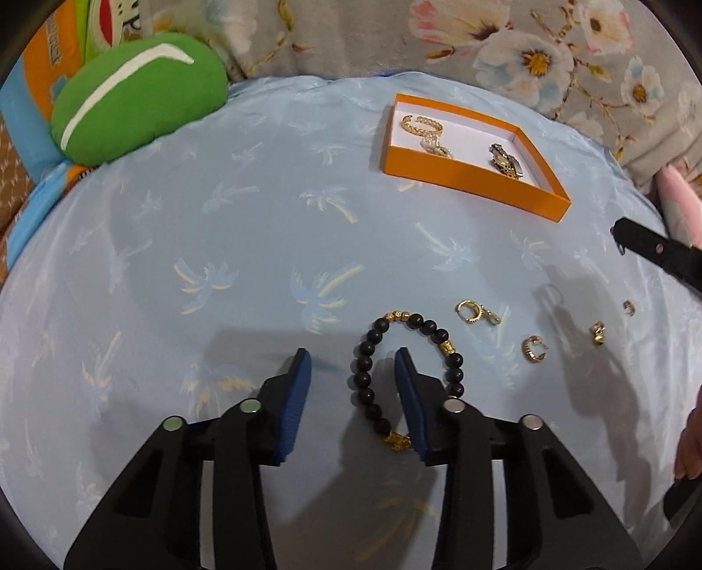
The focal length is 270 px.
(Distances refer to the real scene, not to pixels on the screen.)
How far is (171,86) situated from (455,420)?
1.750 ft

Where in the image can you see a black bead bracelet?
(373, 381)

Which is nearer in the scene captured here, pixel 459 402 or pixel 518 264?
pixel 459 402

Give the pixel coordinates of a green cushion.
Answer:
[135, 94]

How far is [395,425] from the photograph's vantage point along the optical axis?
11.2cm

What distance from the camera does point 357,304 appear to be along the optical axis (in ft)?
0.494

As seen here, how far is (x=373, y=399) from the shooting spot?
0.384 feet

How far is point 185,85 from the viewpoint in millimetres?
294

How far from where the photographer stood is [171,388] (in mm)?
110

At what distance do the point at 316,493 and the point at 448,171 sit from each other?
0.257 m

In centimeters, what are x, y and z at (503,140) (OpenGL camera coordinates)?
(24.4, 23.1, -33.5)

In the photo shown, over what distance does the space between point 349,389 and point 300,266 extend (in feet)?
0.263

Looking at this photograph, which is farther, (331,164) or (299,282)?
(331,164)

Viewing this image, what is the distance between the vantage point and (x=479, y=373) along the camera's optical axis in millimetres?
129

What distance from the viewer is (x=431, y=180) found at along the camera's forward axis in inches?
9.23

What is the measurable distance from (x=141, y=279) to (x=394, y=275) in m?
0.174

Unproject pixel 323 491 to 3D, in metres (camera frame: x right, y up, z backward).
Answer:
(-0.012, -0.089, -0.091)

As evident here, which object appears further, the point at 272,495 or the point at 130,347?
the point at 130,347

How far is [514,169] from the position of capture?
0.264 meters
